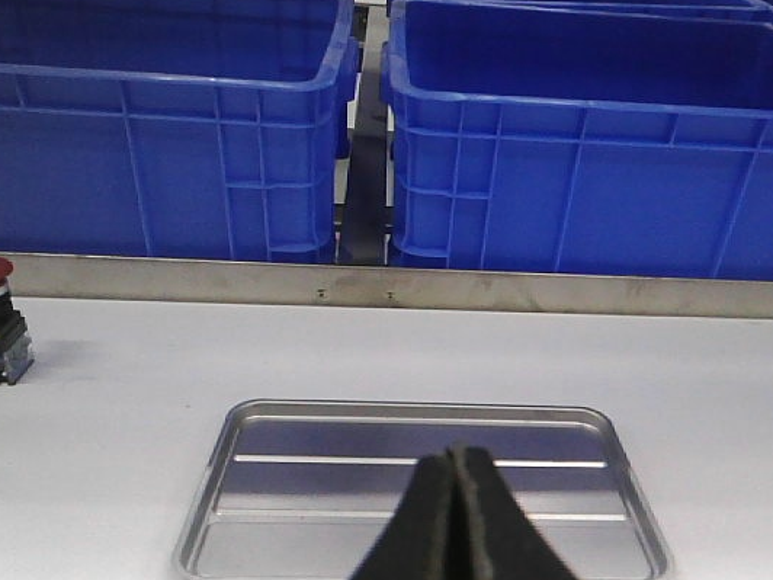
Estimate how much forward motion is left before the fingertips come level with the tray at column 305, row 478.
1) 240 mm 2) 125 mm
1) 240 mm
